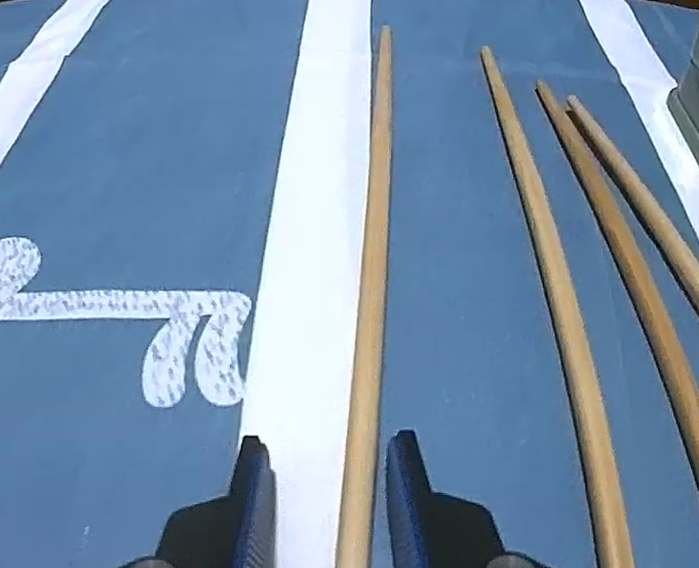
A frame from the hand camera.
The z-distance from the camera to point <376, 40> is 24.6 centimetres.
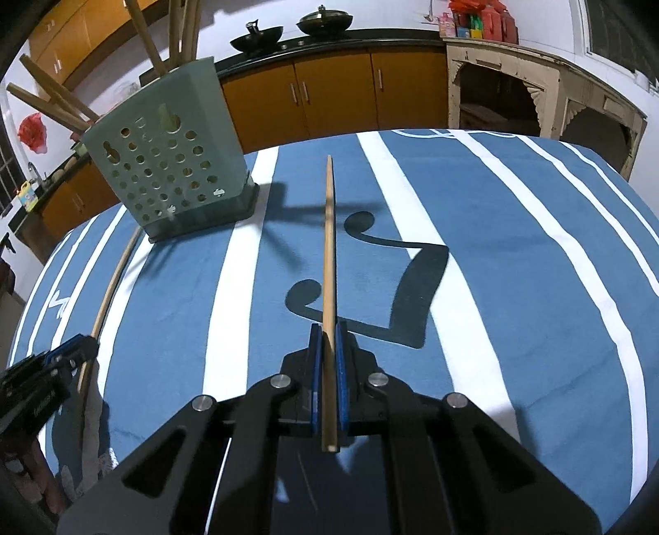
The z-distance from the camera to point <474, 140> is 26.7 centimetres.
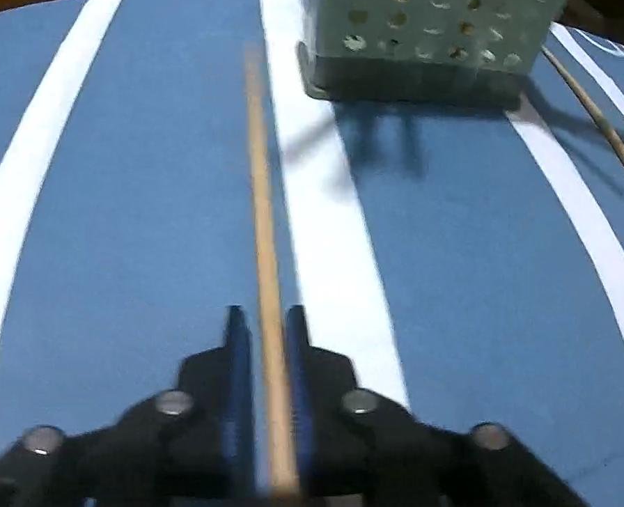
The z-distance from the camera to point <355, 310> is 14.0 centimetres.
